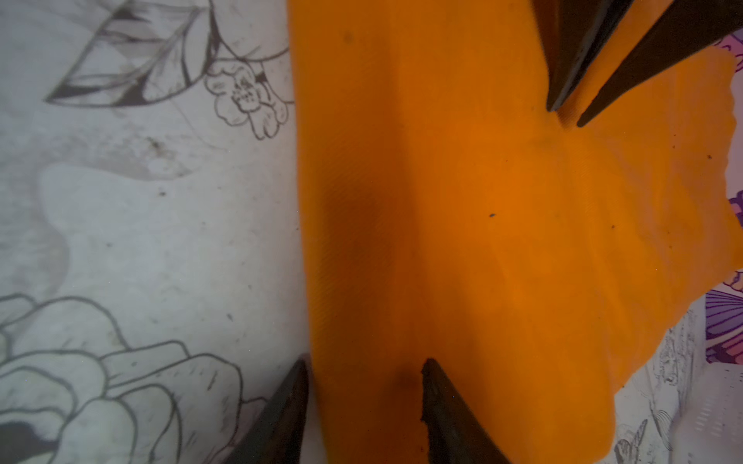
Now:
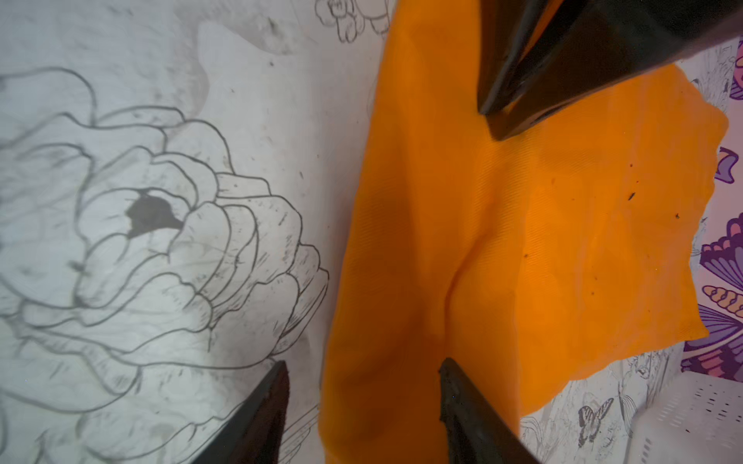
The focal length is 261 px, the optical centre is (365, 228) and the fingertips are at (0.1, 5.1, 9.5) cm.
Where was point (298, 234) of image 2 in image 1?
[237, 391]
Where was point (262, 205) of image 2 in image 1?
[179, 374]
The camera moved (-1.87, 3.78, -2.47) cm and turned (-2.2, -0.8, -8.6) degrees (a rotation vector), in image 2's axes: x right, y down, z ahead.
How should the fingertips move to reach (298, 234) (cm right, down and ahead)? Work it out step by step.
Same point in image 1: (237, 391)
Lens distortion: small
With the camera's turn undone = (237, 391) rotated by (2.2, 0.8, 8.6) degrees = (223, 356)
Parallax in y = 356 - 234 = 122 px
Pixels from centre = 356 - 228 = 128 px
Depth = (focal length * move down - pixels from centre * move ahead) / parallax = (261 * 3.78 - 128 * (-2.47)) / 122 = (986.58 - (-316.16)) / 122 = 1302.74 / 122 = 10.7 cm
Right of the camera = (x - centre x) * depth / focal length = (298 - 365) * 10.7 / 261 = -2.7 cm
Down from the camera = (y - centre y) * depth / focal length = (234 - 228) * 10.7 / 261 = 0.2 cm
Offset = (right, down, depth) - fingertips = (-2.7, 0.2, 10.7) - (0.1, 5.1, 9.5) = (-2.8, -4.9, 1.2) cm
Between the fingers? no
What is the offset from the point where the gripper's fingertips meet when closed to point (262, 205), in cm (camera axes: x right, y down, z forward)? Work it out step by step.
Same point in image 1: (179, 374)
Lens distortion: small
With the camera's turn undone = (179, 374) rotated by (2.2, 0.8, 8.6) degrees = (169, 332)
Parallax in y = 332 - 205 = 127 px
Pixels from centre = 332 - 228 = 104 px
Depth = (focal length * move down - pixels from centre * move ahead) / parallax = (261 * 3.78 - 104 * (-2.47)) / 127 = (986.58 - (-256.88)) / 127 = 1243.46 / 127 = 9.8 cm
Right of the camera = (x - centre x) * depth / focal length = (262 - 365) * 9.8 / 261 = -3.9 cm
Down from the camera = (y - centre y) * depth / focal length = (205 - 228) * 9.8 / 261 = -0.9 cm
Offset = (right, down, depth) - fingertips = (-3.9, -0.9, 9.8) - (0.1, 5.1, 9.5) = (-4.0, -6.0, 0.3) cm
Between the fingers? no
